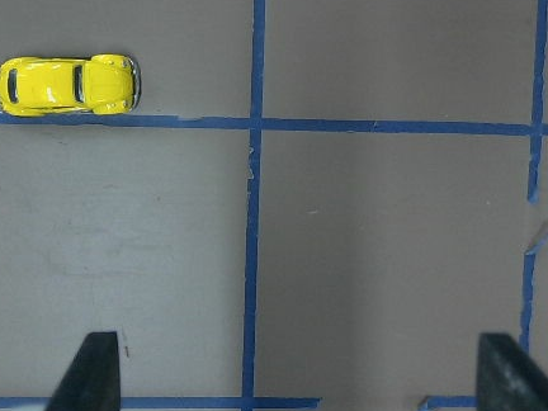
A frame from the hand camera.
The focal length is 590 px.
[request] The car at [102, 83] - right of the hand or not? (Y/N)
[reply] N.
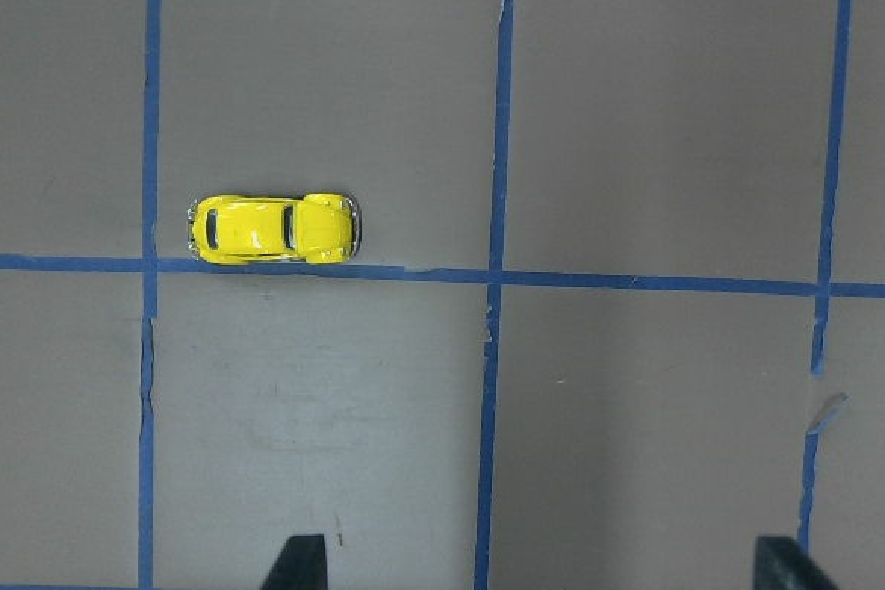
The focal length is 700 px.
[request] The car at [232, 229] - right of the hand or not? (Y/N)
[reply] N.
